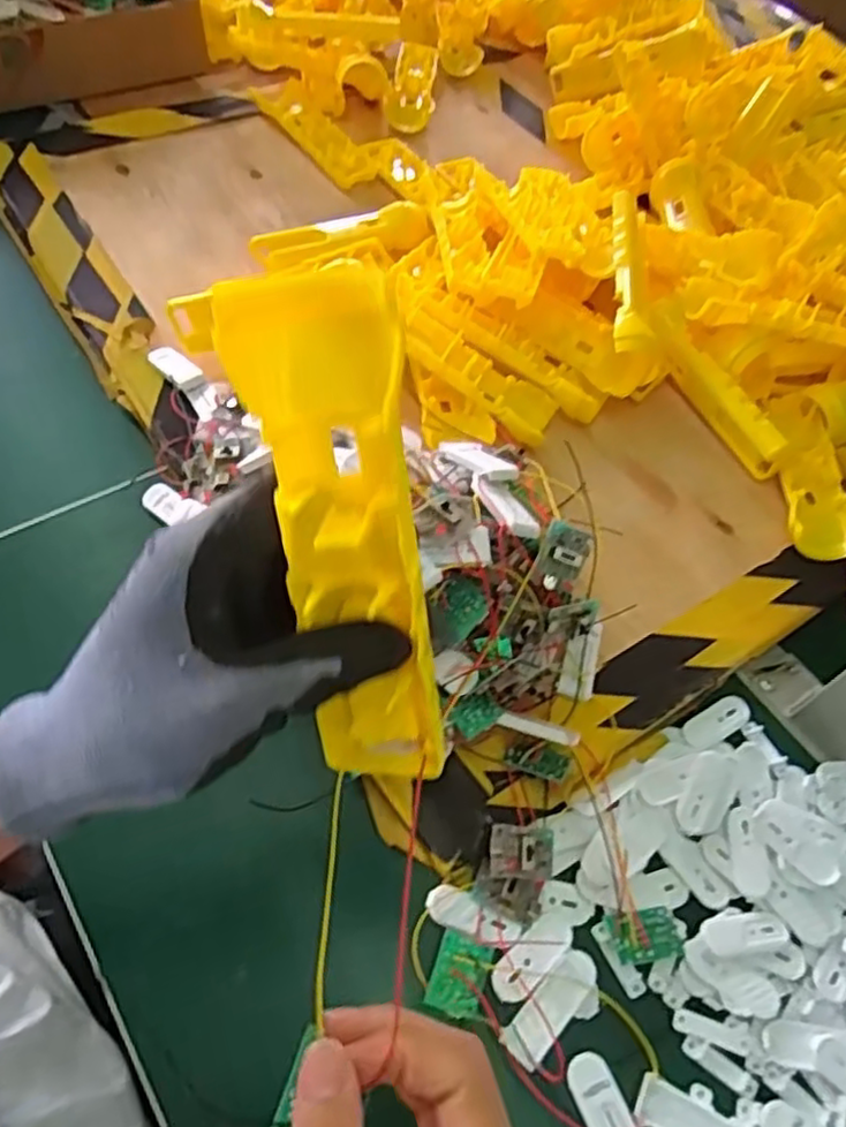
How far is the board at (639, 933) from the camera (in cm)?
39.8
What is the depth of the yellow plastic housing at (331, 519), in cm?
23.1
